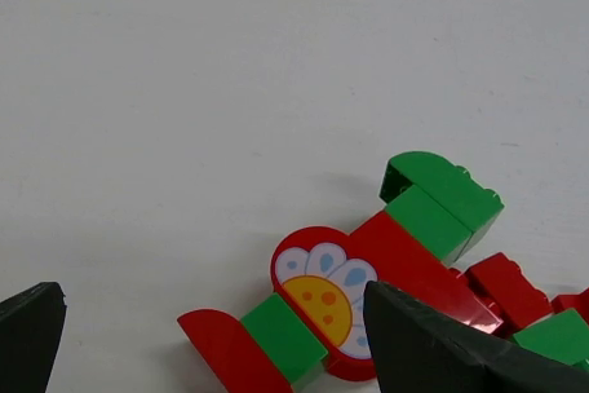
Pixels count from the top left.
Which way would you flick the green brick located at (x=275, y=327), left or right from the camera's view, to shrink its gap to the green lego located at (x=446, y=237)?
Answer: Right
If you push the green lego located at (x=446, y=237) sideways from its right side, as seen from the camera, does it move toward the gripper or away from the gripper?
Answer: Toward the gripper
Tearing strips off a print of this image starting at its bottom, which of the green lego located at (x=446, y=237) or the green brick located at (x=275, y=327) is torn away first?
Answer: The green brick
